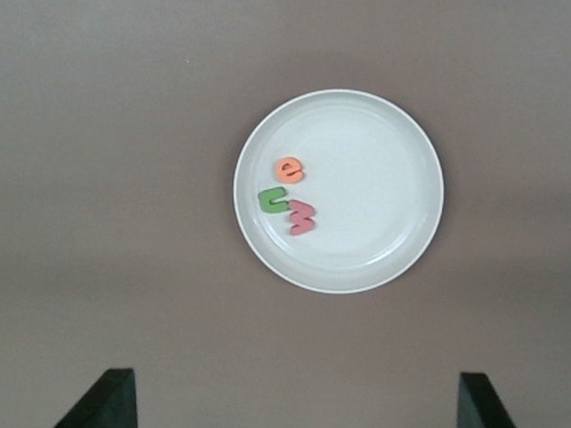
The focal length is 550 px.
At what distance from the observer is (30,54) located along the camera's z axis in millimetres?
547

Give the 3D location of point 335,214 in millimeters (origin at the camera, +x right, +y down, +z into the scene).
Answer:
(50, 0, 545)

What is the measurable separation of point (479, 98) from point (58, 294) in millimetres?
479

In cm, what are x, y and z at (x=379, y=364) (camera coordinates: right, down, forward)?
(10.1, 16.1, 58.6)

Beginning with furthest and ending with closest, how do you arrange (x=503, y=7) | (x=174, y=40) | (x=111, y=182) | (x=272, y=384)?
(x=272, y=384) → (x=111, y=182) → (x=174, y=40) → (x=503, y=7)

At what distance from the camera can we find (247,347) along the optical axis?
1.971 ft

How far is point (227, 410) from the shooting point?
624 mm

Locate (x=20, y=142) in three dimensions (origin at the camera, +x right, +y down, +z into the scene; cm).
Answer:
(-26.4, -7.3, 57.2)

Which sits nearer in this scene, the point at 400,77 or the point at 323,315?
the point at 400,77

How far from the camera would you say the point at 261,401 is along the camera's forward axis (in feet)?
2.021

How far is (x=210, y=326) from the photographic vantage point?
1.968ft

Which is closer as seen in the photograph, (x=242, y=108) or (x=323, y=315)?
(x=242, y=108)

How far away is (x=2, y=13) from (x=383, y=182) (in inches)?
15.79

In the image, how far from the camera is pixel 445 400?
1.925ft

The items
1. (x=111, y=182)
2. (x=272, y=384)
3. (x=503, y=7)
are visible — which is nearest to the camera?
(x=503, y=7)

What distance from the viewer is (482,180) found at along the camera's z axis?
521mm

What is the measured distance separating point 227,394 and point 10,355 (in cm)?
24.3

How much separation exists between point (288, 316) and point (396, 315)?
11.3 centimetres

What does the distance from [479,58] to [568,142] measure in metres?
0.119

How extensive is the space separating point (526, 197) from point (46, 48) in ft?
1.608

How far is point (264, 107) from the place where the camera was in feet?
1.743

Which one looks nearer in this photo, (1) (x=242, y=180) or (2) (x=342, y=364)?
(1) (x=242, y=180)

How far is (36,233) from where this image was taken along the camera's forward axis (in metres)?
0.596
